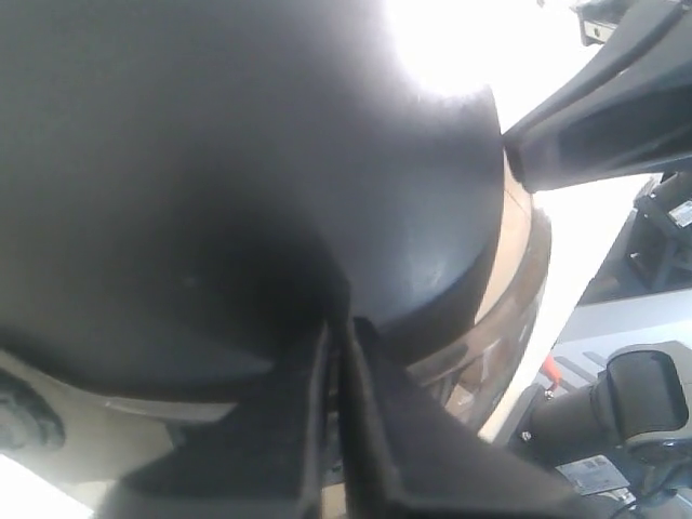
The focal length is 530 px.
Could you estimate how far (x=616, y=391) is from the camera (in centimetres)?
45.8

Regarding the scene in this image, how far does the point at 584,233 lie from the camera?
0.84 meters

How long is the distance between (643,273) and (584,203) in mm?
204

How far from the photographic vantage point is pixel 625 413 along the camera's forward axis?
44.7cm

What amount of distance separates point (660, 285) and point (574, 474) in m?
0.60

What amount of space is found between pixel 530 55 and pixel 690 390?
0.79 metres

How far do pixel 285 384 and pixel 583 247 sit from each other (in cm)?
81.6

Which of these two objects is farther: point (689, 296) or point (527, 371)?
point (689, 296)

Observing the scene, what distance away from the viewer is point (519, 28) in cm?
110.5

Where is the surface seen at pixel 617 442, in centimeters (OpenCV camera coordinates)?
(22.9, 17.3, 44.9)

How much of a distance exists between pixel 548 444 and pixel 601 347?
51.3 centimetres

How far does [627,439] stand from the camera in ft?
1.45

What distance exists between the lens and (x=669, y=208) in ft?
3.03

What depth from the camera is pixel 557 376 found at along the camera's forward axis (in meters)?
0.67

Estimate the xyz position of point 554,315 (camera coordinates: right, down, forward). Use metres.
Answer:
(0.273, 0.104, 0.697)

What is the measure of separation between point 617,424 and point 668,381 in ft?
0.18

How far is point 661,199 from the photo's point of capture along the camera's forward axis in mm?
936

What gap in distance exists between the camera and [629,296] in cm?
98.1

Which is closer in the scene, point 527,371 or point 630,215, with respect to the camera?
point 527,371

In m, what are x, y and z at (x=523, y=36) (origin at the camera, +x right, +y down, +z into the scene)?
(0.366, -0.406, 1.094)
